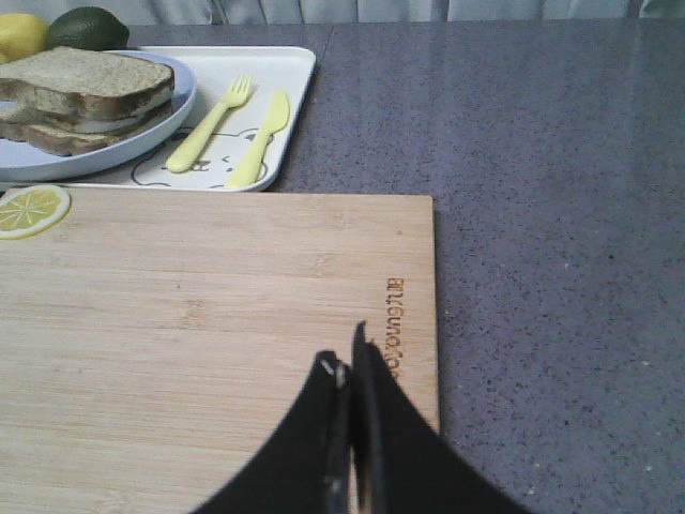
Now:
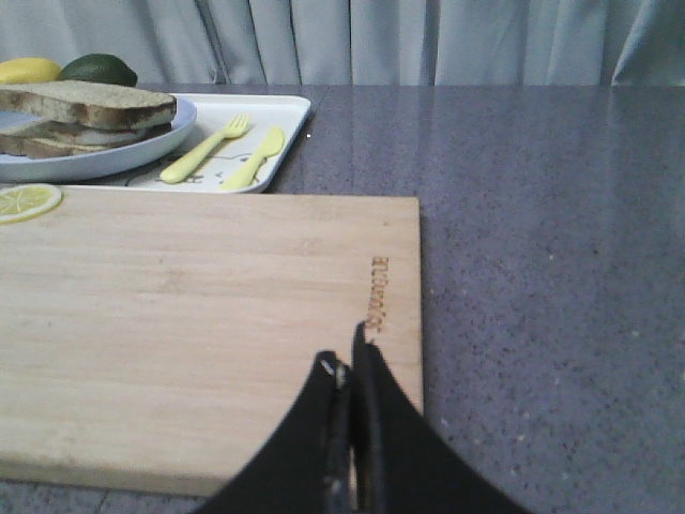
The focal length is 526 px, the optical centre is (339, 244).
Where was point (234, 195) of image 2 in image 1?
[243, 194]
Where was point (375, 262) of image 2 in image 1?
[390, 286]
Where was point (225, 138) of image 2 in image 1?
[228, 108]
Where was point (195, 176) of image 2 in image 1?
[201, 161]
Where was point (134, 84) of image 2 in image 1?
[126, 42]
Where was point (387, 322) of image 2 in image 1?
[404, 365]
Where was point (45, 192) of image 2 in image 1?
[53, 196]
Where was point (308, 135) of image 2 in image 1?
[314, 99]
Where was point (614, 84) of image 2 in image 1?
[642, 15]
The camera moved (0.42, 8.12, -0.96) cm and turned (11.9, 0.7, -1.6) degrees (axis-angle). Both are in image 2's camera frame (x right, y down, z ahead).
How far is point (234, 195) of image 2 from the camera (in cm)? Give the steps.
In image 1: (243, 194)
Lens distortion: small
Corrected for the turn = (243, 194) rotated by (-11.9, -0.7, 1.6) degrees = (236, 301)
Parallax in y = 301 - 195 = 106 px
Pixels from centre = 301 - 244 = 57 px
Depth = (focal length * move down - pixels from centre * move ahead) / parallax = (526 * 8.12 - 57 * (-0.96)) / 106 = (4271.12 - (-54.72)) / 106 = 4325.84 / 106 = 40.8 cm
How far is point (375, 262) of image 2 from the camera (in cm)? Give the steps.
In image 1: (390, 286)
Lens distortion: small
Corrected for the turn = (390, 286) rotated by (-11.9, -0.7, 1.6) degrees = (383, 401)
Parallax in y = 401 - 262 = 139 px
Pixels from centre = 401 - 244 = 157 px
Depth = (focal length * move down - pixels from centre * move ahead) / parallax = (526 * 8.12 - 157 * (-0.96)) / 139 = (4271.12 - (-150.72)) / 139 = 4421.84 / 139 = 31.8 cm
